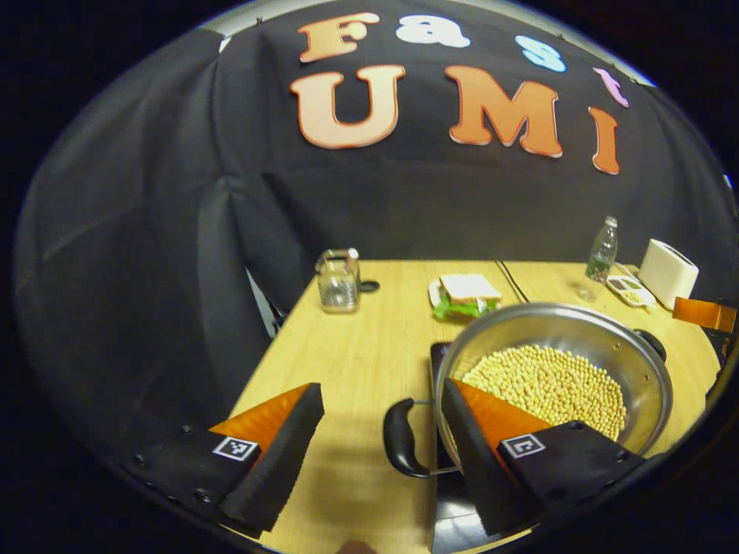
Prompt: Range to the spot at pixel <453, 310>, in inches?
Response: The spot at pixel <453, 310> sits 17.2 inches from the camera.

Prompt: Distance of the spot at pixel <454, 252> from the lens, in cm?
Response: The z-distance from the camera to the spot at pixel <454, 252> is 71.6 centimeters.

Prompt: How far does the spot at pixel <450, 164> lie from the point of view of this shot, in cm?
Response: From the lens, the spot at pixel <450, 164> is about 57.6 centimeters away.

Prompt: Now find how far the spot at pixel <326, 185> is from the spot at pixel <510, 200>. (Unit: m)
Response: Measured in 3D, the distance from the spot at pixel <510, 200> to the spot at pixel <326, 185> is 0.541 meters.

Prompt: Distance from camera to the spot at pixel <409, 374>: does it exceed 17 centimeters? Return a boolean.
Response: True

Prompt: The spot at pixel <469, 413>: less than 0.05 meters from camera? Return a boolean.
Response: False

